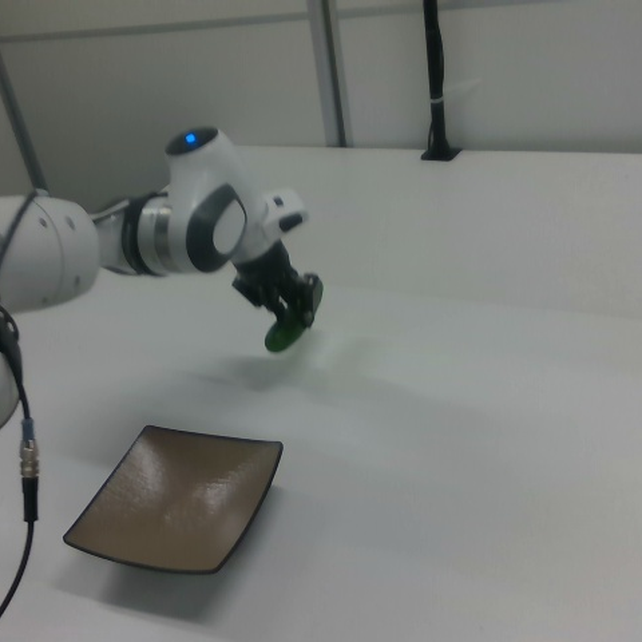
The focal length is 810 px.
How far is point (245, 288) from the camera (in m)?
1.18
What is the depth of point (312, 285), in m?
1.11
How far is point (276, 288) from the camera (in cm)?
113.0
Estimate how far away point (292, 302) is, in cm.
114.7
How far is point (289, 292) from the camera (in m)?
1.14
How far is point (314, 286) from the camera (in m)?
1.12
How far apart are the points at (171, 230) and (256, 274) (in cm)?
18.7
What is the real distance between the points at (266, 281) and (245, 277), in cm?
3.0
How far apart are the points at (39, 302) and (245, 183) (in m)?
0.35
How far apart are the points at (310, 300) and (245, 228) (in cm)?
16.0
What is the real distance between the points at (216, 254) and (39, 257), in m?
0.27
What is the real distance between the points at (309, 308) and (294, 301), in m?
0.02
